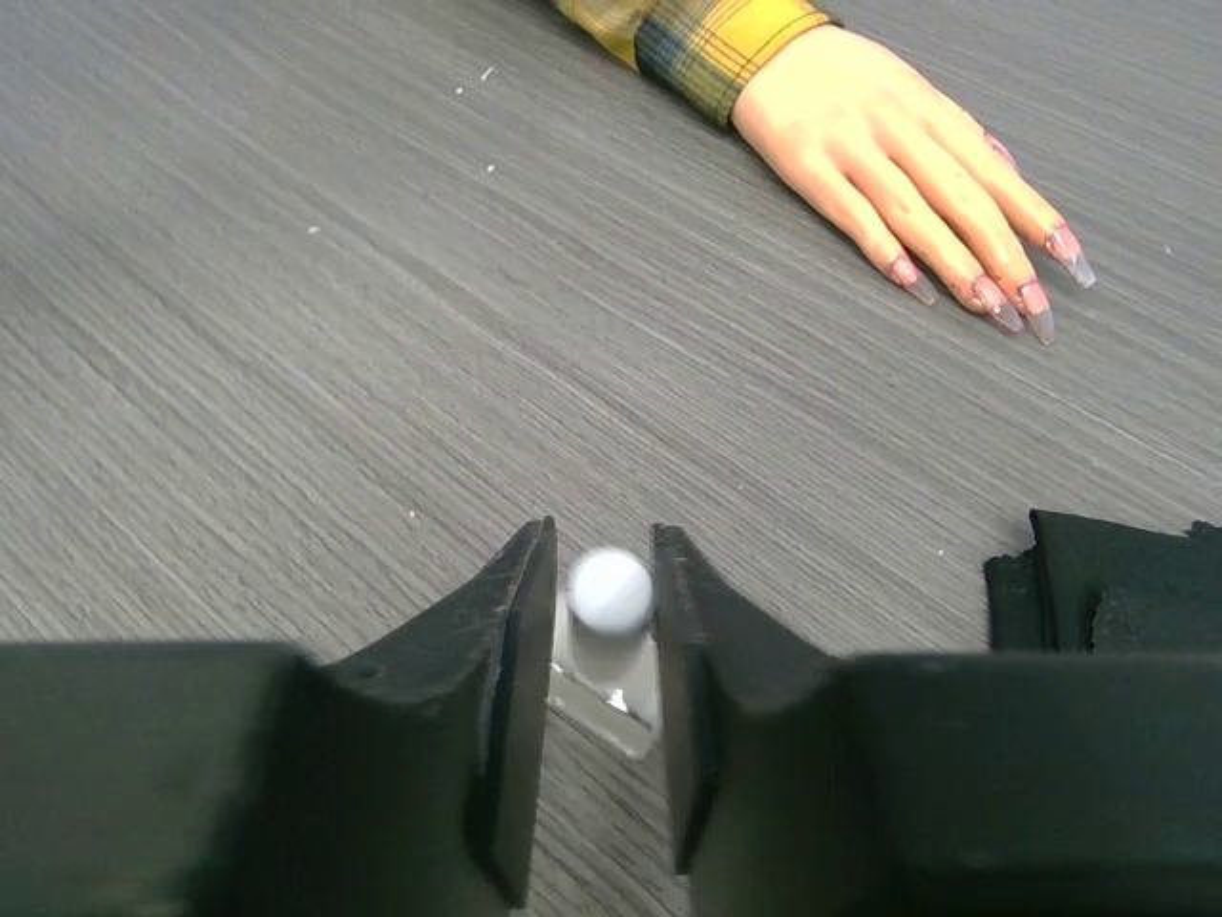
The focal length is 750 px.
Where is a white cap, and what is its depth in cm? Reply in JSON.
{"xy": [608, 577], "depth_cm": 13.1}
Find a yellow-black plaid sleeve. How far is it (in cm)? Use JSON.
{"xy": [697, 46], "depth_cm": 30.1}
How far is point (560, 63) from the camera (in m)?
0.338
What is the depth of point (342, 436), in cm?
22.4
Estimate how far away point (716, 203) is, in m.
0.292
